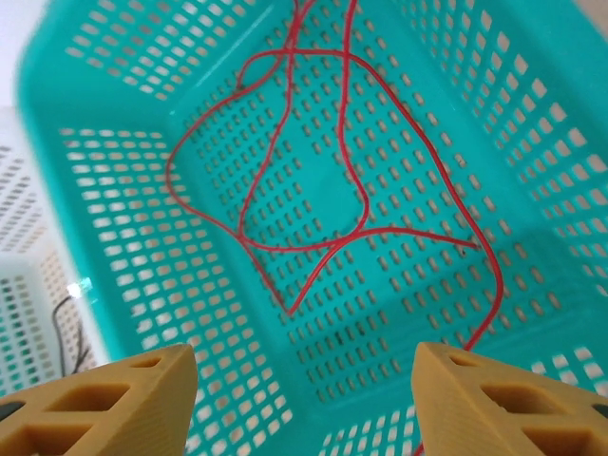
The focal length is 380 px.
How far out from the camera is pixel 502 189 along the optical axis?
8.12 inches

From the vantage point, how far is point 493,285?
0.695ft

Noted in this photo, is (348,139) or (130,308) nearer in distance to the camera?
(130,308)

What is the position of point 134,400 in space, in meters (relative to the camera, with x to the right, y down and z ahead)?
(-0.030, 0.031, 0.066)

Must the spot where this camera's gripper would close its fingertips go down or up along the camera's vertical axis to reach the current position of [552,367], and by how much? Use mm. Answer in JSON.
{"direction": "down", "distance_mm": 36}

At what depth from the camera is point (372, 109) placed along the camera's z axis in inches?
9.60

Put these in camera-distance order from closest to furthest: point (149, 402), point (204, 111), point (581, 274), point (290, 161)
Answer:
1. point (149, 402)
2. point (581, 274)
3. point (290, 161)
4. point (204, 111)

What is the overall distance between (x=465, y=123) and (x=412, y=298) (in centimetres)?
10.9

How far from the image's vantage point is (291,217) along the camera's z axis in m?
0.27

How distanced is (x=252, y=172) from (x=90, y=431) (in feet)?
0.80

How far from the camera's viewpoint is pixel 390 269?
240 mm

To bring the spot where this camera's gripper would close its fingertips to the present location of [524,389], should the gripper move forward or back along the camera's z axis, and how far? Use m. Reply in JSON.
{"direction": "back", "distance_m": 0.023}

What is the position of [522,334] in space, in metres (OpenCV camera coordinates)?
(0.122, 0.060, 0.205)

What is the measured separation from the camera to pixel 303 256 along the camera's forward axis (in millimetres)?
269

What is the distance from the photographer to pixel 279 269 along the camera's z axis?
0.28 meters

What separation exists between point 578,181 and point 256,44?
0.23 m

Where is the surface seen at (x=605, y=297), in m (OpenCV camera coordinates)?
(0.146, 0.035, 0.178)

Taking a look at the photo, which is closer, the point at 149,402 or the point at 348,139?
the point at 149,402

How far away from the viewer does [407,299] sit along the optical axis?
23.7 cm

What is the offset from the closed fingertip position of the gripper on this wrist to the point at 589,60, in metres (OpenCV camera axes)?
(0.083, -0.082, 0.014)

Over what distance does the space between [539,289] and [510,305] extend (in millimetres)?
17

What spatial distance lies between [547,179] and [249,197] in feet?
0.64

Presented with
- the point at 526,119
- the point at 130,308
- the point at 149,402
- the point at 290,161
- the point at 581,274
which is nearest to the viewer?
the point at 149,402

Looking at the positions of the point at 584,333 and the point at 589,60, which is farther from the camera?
the point at 584,333

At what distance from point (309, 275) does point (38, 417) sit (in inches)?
8.38

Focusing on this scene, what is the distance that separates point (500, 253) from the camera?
0.21 meters

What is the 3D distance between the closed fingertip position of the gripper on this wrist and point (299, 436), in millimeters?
196
